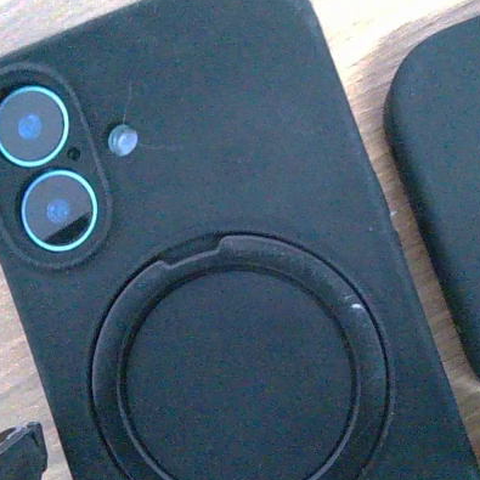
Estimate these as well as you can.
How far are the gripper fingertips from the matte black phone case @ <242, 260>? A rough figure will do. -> 4cm
